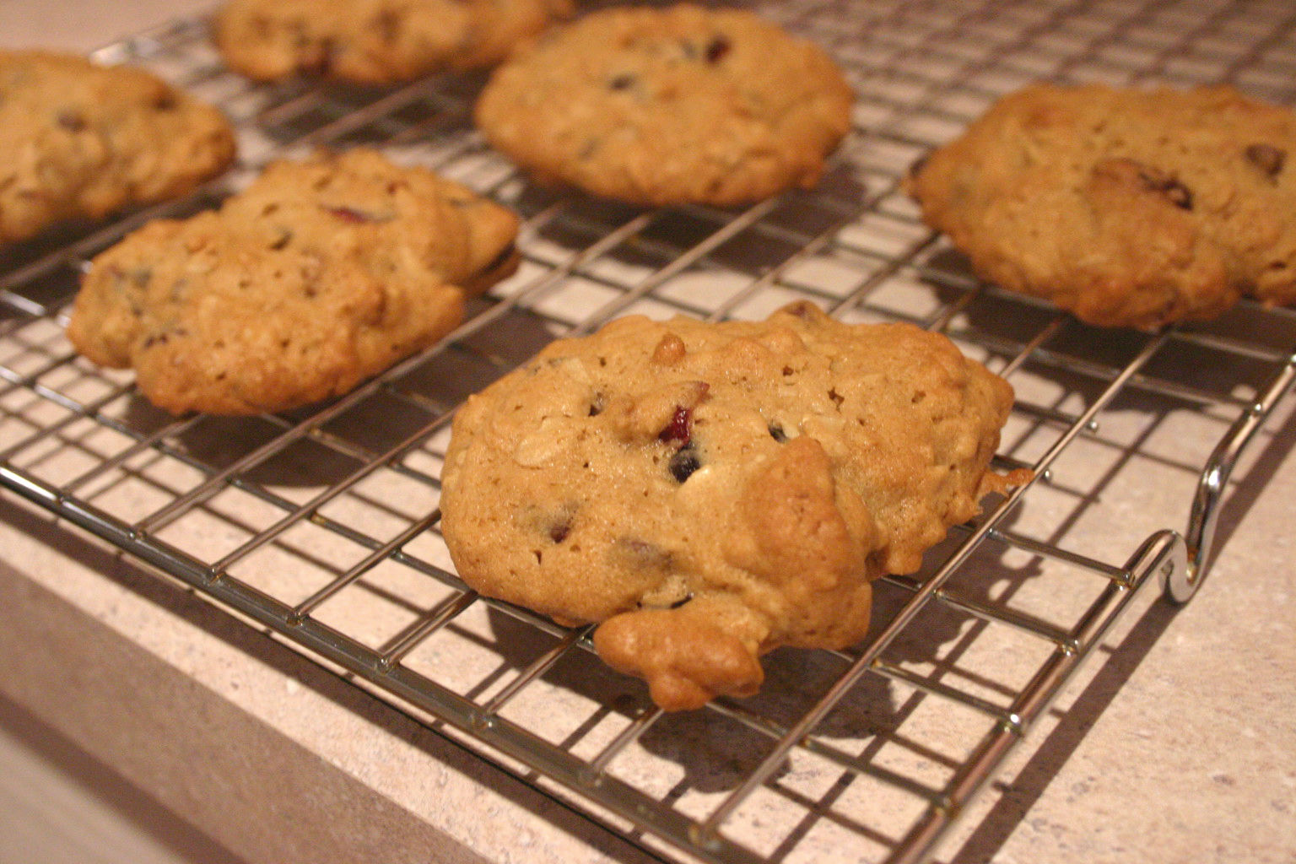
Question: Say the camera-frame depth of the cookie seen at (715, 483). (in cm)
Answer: 23.7cm

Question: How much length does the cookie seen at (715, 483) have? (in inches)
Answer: 2.9in

